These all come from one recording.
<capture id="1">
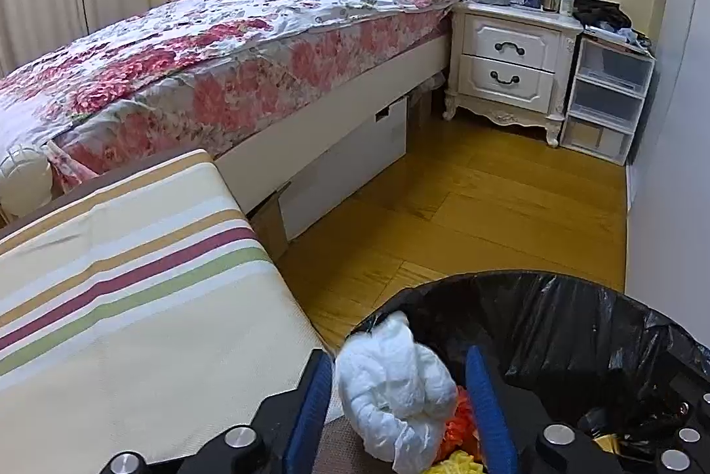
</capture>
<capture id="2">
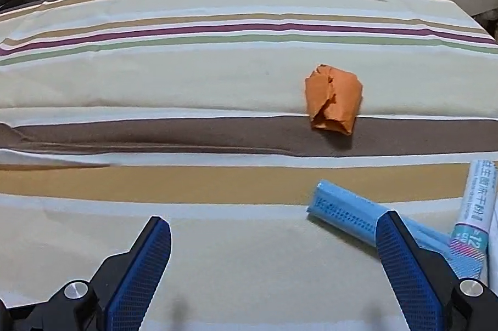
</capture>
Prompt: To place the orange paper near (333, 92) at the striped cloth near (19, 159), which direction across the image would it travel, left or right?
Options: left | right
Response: left

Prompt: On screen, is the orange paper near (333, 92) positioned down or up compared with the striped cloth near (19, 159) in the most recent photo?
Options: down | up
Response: up

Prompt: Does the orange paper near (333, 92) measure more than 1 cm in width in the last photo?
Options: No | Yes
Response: Yes

